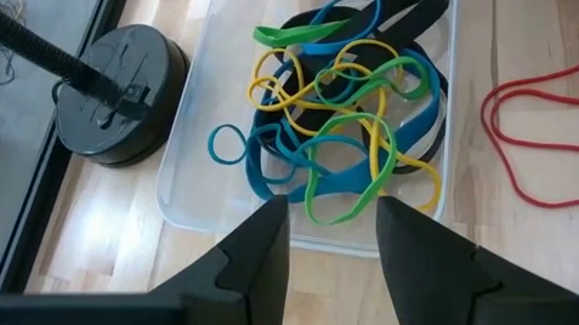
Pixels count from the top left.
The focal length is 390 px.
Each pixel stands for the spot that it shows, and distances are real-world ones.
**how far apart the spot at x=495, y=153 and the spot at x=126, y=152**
approximately 263 mm

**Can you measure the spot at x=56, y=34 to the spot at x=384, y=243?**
approximately 2594 mm

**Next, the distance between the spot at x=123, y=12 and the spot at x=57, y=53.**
approximately 124 mm

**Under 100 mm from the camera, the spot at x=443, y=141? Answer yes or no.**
no

